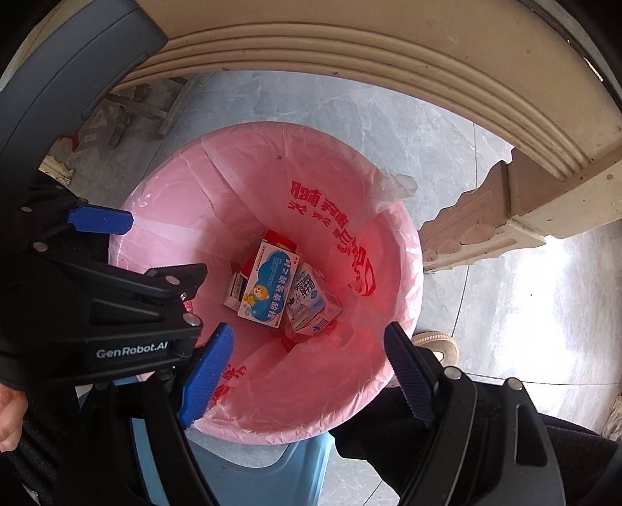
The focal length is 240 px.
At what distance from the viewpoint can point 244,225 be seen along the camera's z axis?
333 millimetres

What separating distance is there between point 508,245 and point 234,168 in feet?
0.96

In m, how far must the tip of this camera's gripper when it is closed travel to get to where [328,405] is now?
0.07

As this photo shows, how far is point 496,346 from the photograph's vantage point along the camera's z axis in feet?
1.28

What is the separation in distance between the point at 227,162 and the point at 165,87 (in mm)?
744

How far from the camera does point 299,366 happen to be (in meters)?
0.25

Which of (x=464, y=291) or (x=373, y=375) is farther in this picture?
(x=464, y=291)

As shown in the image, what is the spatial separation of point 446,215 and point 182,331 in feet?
1.03

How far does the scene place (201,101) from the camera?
51.2 cm

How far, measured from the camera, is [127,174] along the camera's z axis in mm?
495

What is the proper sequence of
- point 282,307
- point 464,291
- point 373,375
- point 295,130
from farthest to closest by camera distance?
point 464,291
point 282,307
point 295,130
point 373,375

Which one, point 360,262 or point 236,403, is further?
point 360,262

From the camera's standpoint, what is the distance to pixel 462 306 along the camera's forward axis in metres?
0.41

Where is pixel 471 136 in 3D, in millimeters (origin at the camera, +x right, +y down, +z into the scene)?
(443, -341, 464)

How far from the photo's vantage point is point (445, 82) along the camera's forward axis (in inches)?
2.68

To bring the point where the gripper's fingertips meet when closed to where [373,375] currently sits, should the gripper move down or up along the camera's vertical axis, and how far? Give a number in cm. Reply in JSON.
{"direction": "down", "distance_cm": 3.9}

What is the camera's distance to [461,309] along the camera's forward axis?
408 mm

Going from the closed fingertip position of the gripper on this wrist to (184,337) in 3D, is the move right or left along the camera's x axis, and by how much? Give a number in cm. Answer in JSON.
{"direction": "left", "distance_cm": 4.4}

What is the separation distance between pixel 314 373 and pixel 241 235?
225 millimetres

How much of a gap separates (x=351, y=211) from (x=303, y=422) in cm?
18.3

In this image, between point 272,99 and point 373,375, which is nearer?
point 373,375

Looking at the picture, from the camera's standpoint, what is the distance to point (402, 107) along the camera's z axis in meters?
0.48

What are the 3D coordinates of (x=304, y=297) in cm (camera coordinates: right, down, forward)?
(-0.4, 4.7, 32.4)

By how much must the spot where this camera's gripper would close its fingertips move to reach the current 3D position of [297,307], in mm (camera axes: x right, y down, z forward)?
(-15, 25, 198)

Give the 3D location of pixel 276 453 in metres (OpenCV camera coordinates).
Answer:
(-0.065, 0.397, 0.381)

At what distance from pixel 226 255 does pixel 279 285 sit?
4.10 inches

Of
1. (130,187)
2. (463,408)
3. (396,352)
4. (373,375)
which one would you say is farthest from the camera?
(130,187)
